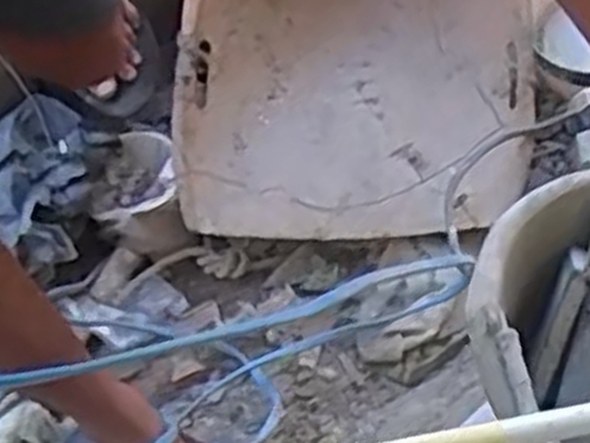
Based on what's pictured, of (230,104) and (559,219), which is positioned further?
(230,104)

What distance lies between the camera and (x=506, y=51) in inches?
45.49

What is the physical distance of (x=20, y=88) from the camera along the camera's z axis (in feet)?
3.80

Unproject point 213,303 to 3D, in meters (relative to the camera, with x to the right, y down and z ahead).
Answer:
(-0.093, 0.098, 1.138)

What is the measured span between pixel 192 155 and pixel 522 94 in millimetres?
392

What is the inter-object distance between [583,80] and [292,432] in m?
0.54

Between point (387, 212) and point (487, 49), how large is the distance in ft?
0.84

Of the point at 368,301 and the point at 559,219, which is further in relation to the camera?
the point at 368,301

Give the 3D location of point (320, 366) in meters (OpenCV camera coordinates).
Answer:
(0.030, 0.162, 1.059)

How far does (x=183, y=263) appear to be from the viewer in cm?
117.9

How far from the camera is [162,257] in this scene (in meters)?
1.19

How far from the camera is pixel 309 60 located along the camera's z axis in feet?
4.17

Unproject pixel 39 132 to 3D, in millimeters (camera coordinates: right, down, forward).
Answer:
(-284, -96, 1144)

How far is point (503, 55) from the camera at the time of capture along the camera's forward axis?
1.16 m

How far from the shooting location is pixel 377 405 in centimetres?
102.0

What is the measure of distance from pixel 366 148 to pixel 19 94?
1.320ft

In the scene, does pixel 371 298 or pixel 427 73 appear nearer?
pixel 371 298

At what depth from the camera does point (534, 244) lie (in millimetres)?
818

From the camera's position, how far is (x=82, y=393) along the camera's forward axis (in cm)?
95.0

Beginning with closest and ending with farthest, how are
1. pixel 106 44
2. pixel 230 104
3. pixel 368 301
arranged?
pixel 106 44 → pixel 368 301 → pixel 230 104

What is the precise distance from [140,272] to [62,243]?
0.11 metres

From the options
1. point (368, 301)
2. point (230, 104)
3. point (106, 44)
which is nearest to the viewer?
point (106, 44)

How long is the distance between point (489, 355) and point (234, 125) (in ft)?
1.95
